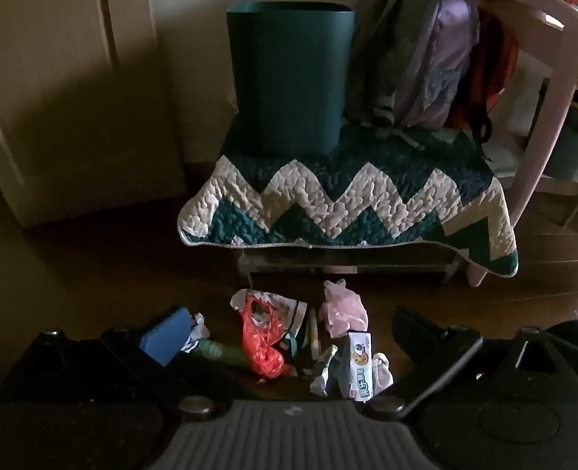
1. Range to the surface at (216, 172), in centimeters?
Roughly 60.7 cm.
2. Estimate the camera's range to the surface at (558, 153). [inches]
About 30.5 in from the camera.
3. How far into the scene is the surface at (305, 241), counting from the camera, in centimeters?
Depth: 70.9 cm.
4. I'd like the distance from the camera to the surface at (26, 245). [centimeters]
Depth: 100.2 cm.
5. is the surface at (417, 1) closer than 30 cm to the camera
no
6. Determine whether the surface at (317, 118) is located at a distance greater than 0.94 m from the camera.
no
